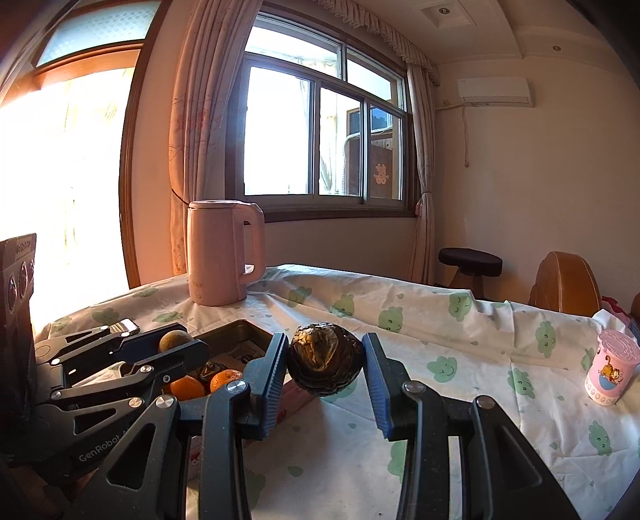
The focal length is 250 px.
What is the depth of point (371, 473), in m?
0.158
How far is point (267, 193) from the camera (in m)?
1.338
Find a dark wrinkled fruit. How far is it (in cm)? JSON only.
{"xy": [325, 356], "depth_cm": 10.3}
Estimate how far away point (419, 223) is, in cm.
221.5
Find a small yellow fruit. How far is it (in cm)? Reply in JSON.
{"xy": [174, 338], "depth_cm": 13.6}
